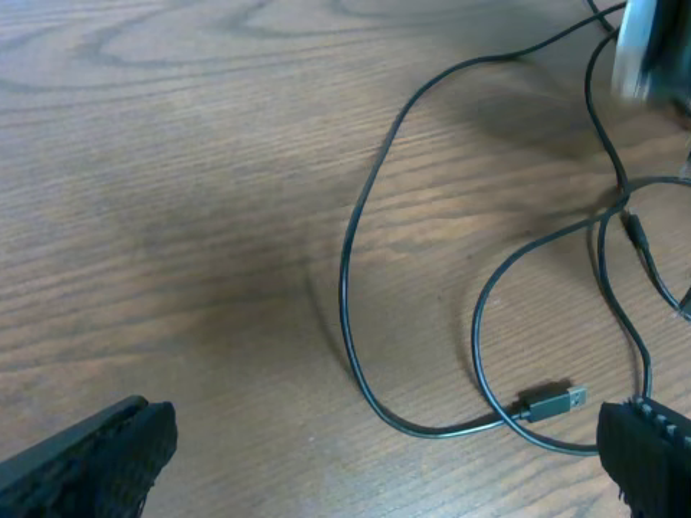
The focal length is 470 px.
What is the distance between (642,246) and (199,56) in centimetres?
37.5

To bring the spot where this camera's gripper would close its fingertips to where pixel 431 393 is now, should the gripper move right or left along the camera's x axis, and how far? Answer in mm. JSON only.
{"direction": "right", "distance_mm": 44}

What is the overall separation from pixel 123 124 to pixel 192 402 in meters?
0.21

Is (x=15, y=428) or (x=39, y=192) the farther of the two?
(x=39, y=192)

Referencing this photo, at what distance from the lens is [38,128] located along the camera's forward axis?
0.35 metres

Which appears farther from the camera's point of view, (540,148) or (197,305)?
(540,148)

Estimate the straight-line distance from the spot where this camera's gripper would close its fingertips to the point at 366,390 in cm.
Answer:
18.7

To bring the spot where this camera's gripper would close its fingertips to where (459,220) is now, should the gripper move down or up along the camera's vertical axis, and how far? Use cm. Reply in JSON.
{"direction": "up", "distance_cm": 6.1}

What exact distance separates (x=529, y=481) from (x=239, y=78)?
0.35m

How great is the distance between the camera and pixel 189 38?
395 mm

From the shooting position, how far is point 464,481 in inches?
10.19

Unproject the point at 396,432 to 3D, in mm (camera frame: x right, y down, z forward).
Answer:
(30, 101, 270)

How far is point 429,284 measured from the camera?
1.016ft

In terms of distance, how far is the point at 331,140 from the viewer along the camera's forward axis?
0.36 m

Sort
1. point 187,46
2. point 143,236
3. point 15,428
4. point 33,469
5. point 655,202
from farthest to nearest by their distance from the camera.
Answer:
point 187,46 → point 655,202 → point 143,236 → point 15,428 → point 33,469

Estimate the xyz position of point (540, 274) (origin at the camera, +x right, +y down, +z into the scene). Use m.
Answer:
(0.137, 0.011, 0.316)

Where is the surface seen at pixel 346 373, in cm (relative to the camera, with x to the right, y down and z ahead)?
(0.1, 6.9, 28.4)

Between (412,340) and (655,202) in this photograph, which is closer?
(412,340)

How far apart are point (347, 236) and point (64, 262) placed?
17.8 cm

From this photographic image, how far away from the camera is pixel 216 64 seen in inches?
15.15

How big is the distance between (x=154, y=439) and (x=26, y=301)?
251mm

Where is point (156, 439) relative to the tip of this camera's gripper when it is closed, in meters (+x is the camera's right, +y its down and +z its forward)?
(-0.046, 0.002, 0.002)

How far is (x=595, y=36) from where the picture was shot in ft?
1.39

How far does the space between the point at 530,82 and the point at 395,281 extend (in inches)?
8.95

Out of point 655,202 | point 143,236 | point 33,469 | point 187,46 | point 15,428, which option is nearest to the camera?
point 33,469

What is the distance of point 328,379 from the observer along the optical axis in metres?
0.28

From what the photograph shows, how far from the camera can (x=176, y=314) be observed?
0.971ft
